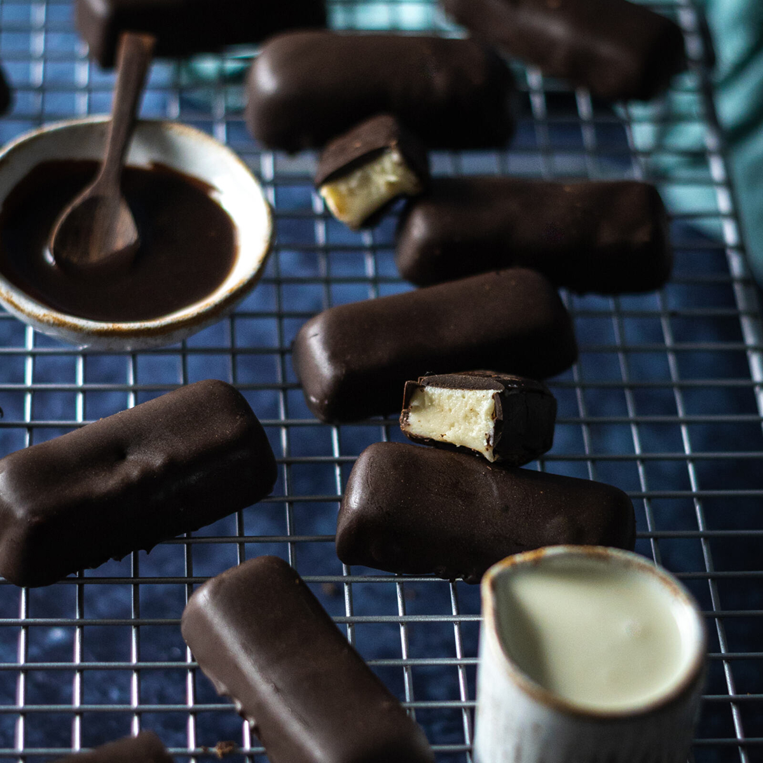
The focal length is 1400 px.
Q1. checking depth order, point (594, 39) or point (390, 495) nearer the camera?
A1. Point (390, 495).

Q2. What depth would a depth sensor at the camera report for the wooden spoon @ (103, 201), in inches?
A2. Approx. 15.3 inches.

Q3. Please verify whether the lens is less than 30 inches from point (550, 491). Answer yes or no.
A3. Yes.

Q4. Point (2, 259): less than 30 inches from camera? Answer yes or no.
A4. Yes.

